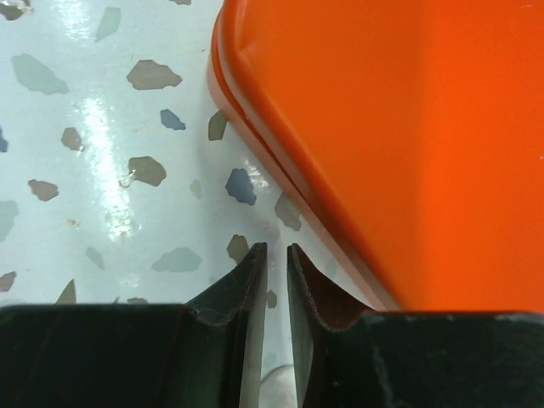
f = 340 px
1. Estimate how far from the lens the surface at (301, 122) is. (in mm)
83
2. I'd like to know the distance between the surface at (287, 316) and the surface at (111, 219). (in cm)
10.0
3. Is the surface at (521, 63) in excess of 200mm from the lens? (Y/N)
N
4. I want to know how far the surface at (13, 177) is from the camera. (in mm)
134
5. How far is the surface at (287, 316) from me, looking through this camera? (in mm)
179
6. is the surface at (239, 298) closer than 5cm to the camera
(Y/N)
N
